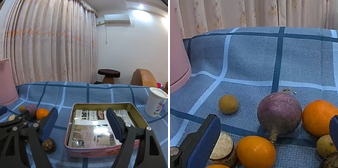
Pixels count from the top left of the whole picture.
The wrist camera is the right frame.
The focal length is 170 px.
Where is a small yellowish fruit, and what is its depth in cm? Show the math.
Position in the image: (228, 103)
Edge pixels: (218, 104), (239, 104)
Size in the image = 239 - 218 = 21 px
True size ≈ 2.9 cm
Distance = focal length × true size / size in the image = 170 × 2.9 / 21 = 23.5 cm
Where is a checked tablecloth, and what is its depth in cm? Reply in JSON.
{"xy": [327, 58], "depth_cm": 29.6}
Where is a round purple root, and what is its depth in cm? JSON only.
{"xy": [279, 116], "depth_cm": 16.9}
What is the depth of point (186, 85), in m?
0.28
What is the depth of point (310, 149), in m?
0.17
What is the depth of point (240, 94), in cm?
26.0
